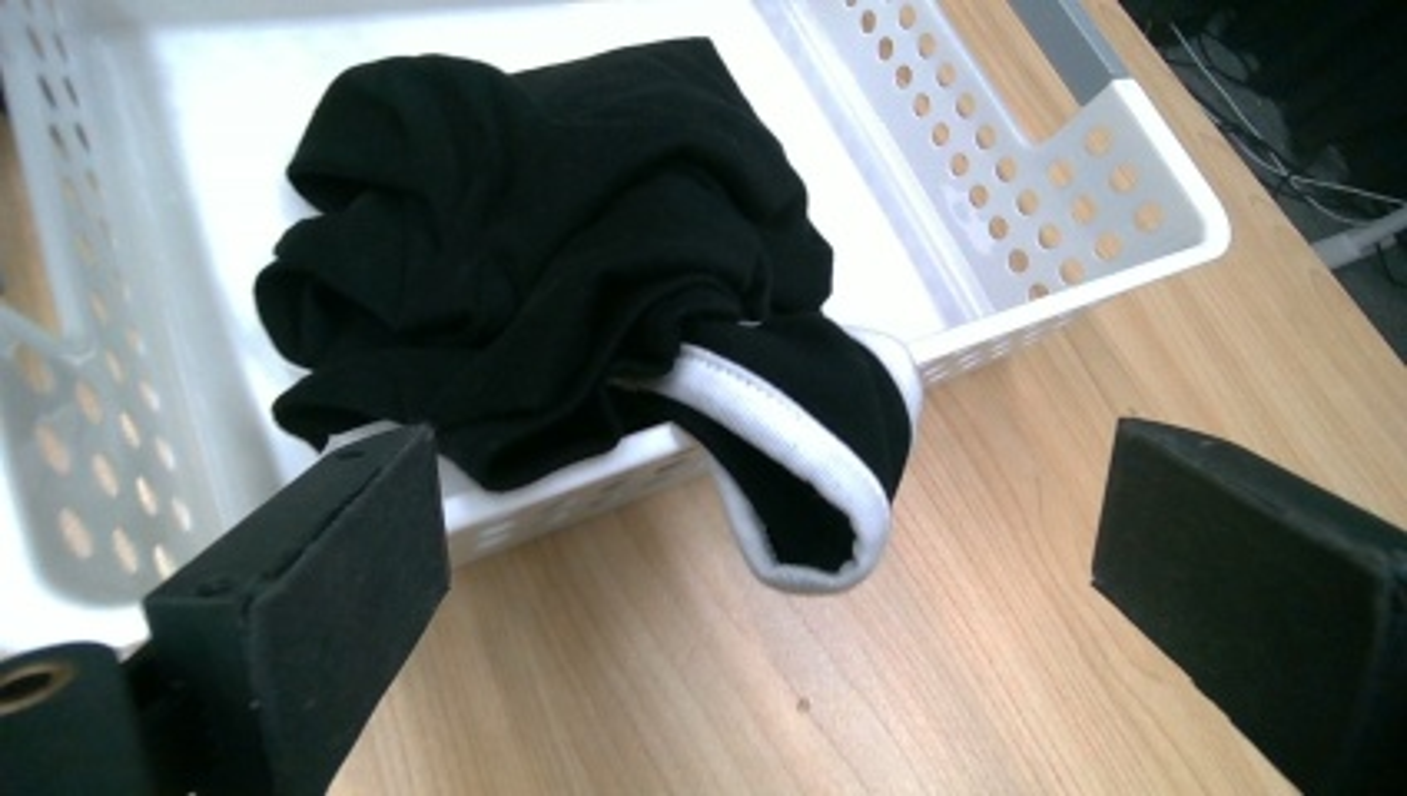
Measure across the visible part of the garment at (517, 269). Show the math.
Actual size ~ 15.5 cm
Edges: (256, 285), (829, 250)
Size in pixels = sqrt((829 - 256)**2 + (285 - 250)**2) = 574 px
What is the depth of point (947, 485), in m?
0.246
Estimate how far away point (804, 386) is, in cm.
13.0
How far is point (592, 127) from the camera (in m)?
0.166
